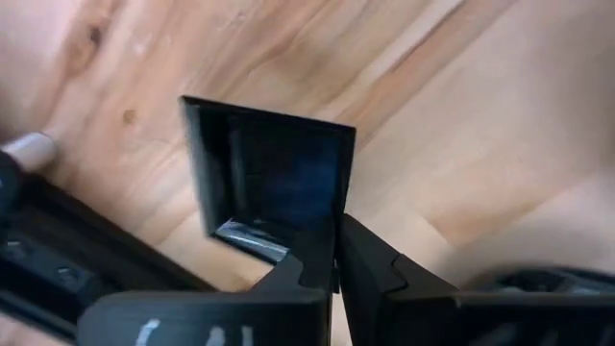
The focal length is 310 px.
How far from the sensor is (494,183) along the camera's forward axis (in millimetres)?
126

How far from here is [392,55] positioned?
0.341ft

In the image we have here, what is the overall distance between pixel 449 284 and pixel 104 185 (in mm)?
143

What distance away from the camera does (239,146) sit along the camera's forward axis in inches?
4.93

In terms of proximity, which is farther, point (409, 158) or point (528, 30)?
point (409, 158)

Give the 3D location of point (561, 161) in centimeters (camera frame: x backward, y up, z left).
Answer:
(-12.0, 0.5, -9.8)

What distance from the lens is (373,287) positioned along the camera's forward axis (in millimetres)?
64

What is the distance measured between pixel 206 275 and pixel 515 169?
0.152 m

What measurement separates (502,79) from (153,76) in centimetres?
12.3

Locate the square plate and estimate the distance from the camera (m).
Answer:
(274, 187), 0.131 m

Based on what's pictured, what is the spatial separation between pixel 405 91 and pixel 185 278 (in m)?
0.136

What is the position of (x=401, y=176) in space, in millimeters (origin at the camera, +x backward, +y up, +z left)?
(-127, 0, -37)

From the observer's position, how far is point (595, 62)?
0.102m

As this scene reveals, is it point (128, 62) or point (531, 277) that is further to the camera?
point (531, 277)

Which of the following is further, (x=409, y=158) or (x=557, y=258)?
(x=557, y=258)

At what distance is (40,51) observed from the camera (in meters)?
0.110

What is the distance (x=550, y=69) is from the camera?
10.3 centimetres

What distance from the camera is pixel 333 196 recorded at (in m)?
0.124
